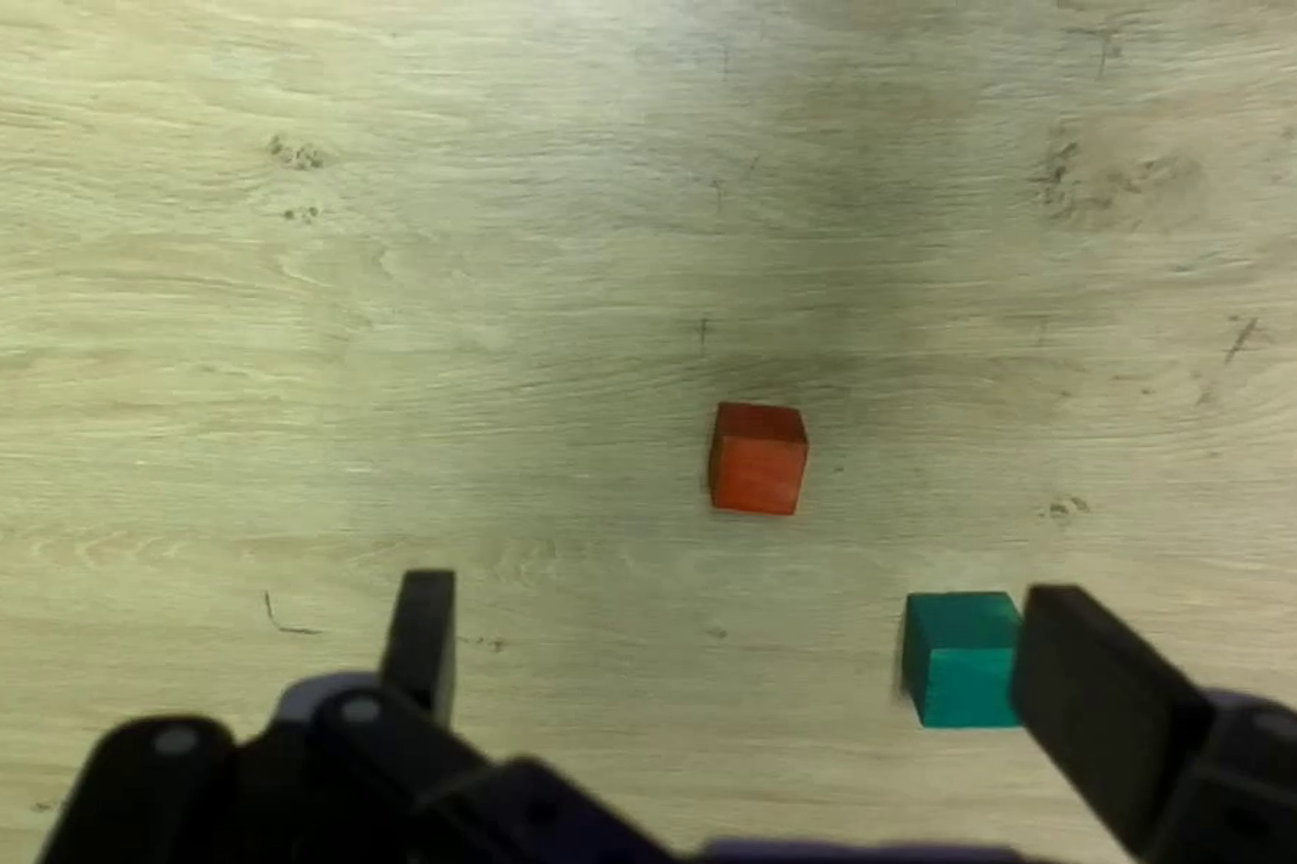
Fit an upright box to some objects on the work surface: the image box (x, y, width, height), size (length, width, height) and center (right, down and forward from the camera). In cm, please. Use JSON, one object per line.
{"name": "red cube", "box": [708, 403, 100, 111], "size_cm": [4.2, 4.1, 3.2], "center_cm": [5.0, 1.2, 51.5]}

